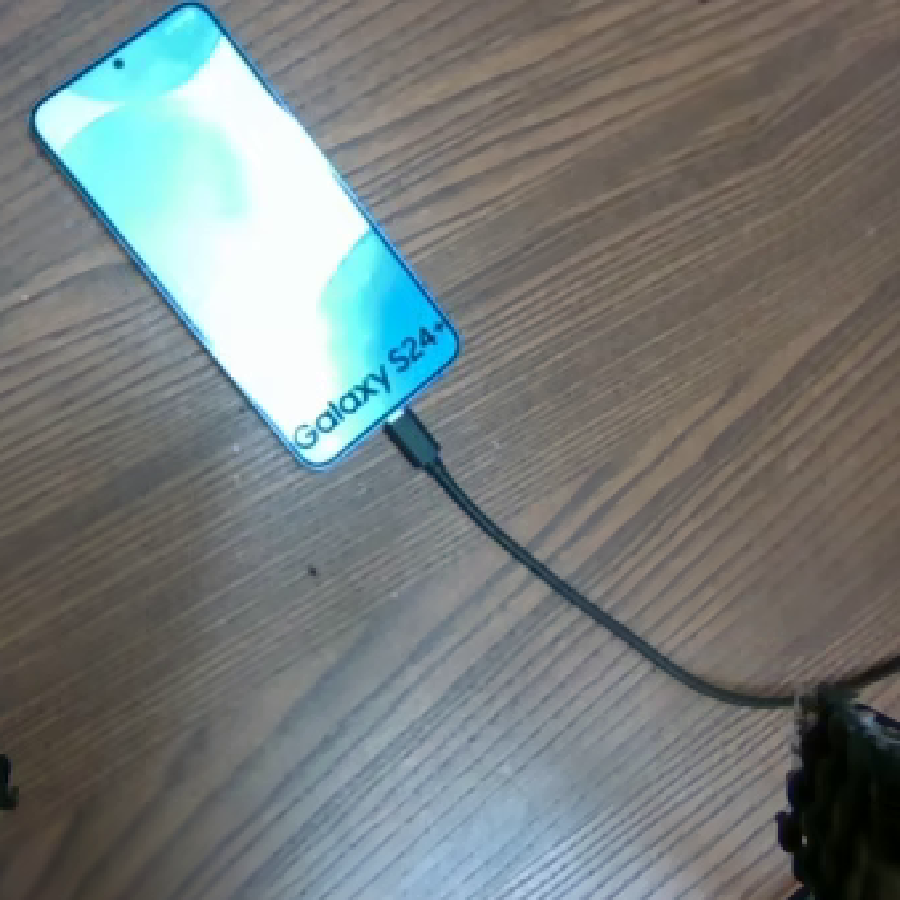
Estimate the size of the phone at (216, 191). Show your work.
Real size ≈ 15.6 cm
Edge pixels: (110, 57), (391, 413)
Size in the image = √((391 - 110)² + (413 - 57)²) = 454 px
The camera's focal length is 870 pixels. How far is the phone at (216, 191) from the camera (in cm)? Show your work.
Depth = focal length × real size / size in the image = 870 × 15.6 / 454 = 29.9 cm
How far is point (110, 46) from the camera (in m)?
0.301
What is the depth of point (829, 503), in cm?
37.3
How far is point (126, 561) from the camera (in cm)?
30.3
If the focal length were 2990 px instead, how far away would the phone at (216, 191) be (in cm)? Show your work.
Depth = focal length × real size / size in the image = 2990 × 15.6 / 454 = 102.7 cm
